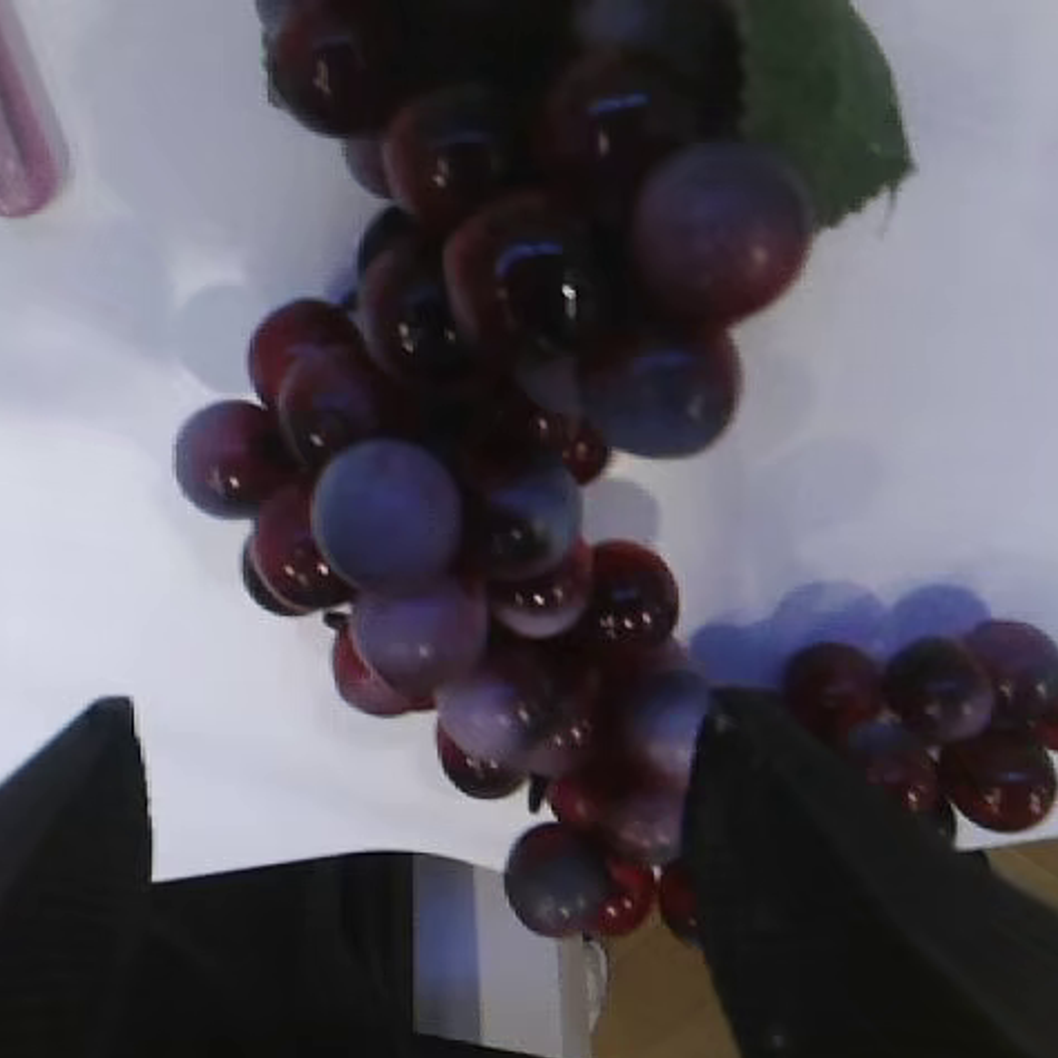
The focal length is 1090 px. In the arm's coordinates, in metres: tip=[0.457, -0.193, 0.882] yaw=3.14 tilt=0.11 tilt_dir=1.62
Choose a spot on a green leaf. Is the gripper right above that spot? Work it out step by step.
Green leaf: pixel (824, 106)
Where the gripper would land: (409, 606)
Gap right in the image ≈ 0.045 m
Gap up in the image ≈ 0.059 m
Image right, in the arm's axes = (cos(yaw), sin(yaw)) = (cos(3.14), sin(3.14)) = (-1.000, 0.002)
Image up, in the arm's axes = (-sin(yaw), cos(yaw)) = (-0.002, -1.000)
Move = gap right × image right + gap up × image up = 0.045 × (-1.000, 0.002) + 0.059 × (-0.002, -1.000) = (-0.045, -0.059) m
New position = tip + move = (0.457, -0.193) + (-0.045, -0.059) = (0.412, -0.252) m
Distance to move = √((-0.045)² + (-0.059)²) = 0.074 m
Lined up (within 0.02 m)? 0.074 ≥ 0.02, so no
